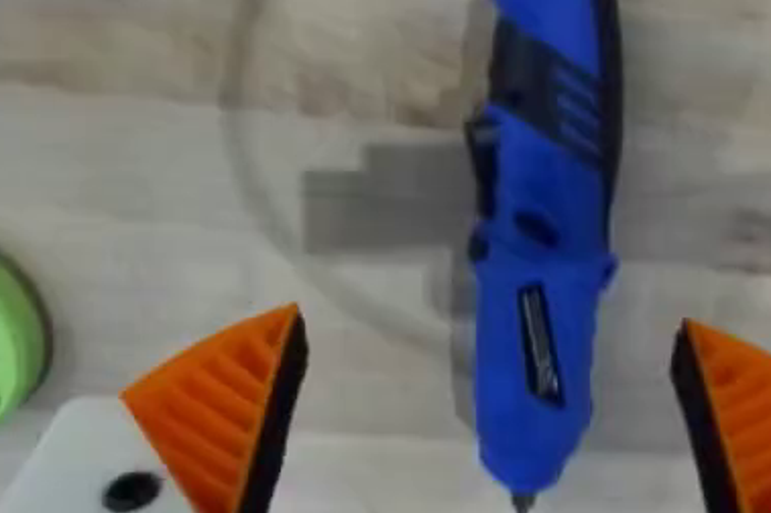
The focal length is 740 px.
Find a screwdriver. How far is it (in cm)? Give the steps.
Location: (536, 249)
Edge pixels: (472, 234), (609, 234)
Apparent size = 609 - 472 = 137 px
Actual size ≈ 4.8 cm
Depth = focal length × actual size / apparent size = 740 × 4.8 / 137 = 25.9 cm
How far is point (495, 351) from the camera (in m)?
0.27
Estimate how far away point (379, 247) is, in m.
0.30
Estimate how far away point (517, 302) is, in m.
0.26
